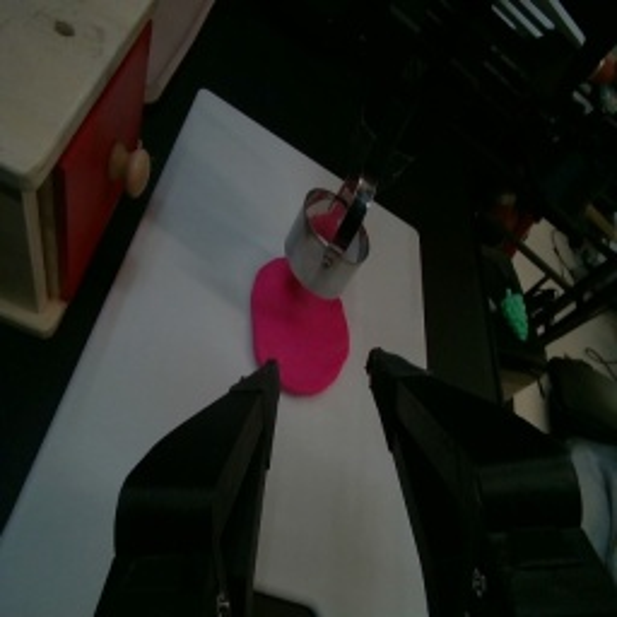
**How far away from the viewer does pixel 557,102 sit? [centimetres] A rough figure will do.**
79 centimetres

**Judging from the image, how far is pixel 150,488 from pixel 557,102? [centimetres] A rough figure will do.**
98 centimetres

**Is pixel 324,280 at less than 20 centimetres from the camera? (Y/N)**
N

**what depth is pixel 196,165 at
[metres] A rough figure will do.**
0.33 metres

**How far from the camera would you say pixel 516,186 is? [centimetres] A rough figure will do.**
71 centimetres

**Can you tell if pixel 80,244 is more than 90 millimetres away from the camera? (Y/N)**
Y

